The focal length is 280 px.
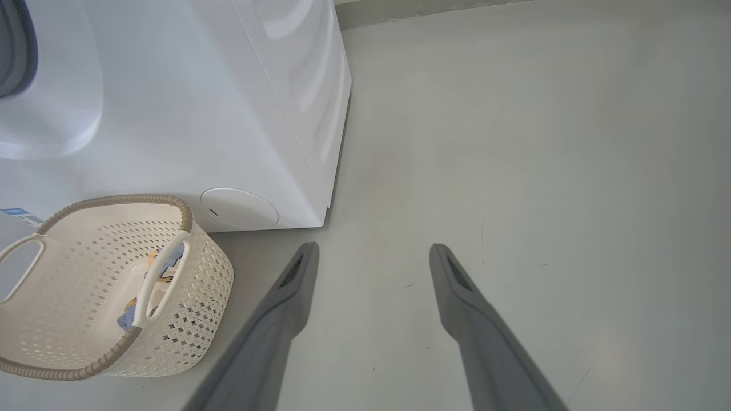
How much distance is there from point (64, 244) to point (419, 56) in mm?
749

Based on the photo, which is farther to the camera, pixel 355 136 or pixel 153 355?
pixel 355 136

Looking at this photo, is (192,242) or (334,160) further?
(334,160)

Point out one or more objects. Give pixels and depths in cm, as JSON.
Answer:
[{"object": "washing machine", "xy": [200, 114], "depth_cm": 25.5}]

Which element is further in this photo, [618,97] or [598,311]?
[618,97]

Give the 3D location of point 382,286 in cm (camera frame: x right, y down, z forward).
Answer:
(2.4, 10.4, 35.6)

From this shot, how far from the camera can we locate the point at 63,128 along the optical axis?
0.977ft

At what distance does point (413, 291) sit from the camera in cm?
34.5

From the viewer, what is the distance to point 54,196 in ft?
1.274

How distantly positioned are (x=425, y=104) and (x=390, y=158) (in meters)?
0.155

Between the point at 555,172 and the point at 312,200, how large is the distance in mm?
350

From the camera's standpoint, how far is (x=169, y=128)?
27.2 centimetres

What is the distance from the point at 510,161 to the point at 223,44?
40.2 cm

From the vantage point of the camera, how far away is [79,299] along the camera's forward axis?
16.06 inches

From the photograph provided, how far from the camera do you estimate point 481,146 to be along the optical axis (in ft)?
1.497

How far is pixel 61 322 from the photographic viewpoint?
1.243 feet

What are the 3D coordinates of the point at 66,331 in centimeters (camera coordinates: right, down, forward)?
(-43.0, 18.4, 38.0)

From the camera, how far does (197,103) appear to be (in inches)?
9.64
